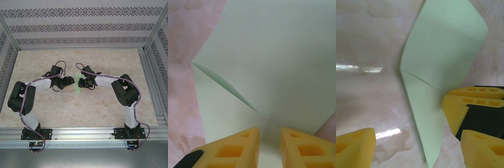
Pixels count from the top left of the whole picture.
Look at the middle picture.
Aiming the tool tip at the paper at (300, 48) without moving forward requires 2 cm right and 5 cm up.
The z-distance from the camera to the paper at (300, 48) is 8 cm.
